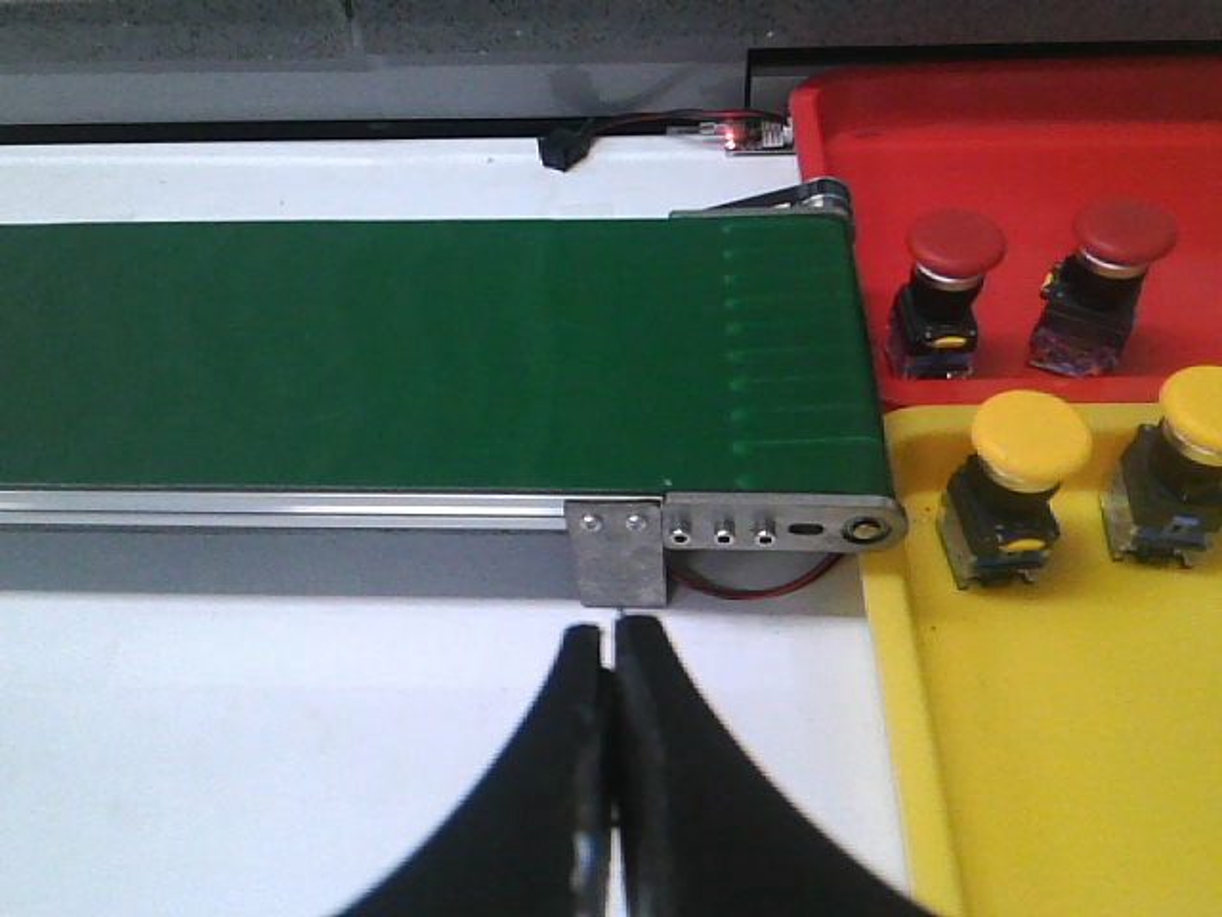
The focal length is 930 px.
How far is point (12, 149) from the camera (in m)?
0.60
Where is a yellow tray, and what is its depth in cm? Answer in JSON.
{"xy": [1054, 705], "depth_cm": 32.4}
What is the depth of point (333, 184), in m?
0.56
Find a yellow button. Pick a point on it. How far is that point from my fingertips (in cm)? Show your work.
Where the fingertips would meet: at (622, 692), depth ≈ 11.7 cm
Yellow button: at (1028, 438), depth ≈ 30.6 cm
Ahead = object depth − fingertip depth = 30.6 − 11.7 = 18.9 cm
Right of the fingertips ≈ 13.3 cm
Down from the fingertips ≈ -3.2 cm
Distance = √(ahead² + right² + down²) = √(18.9² + 13.3² + (-3.2)²) = 23.3 cm
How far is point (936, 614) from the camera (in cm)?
35.1
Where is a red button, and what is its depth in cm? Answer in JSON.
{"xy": [951, 243], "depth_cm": 37.1}
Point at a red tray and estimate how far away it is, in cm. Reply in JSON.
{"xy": [1020, 142], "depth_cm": 53.7}
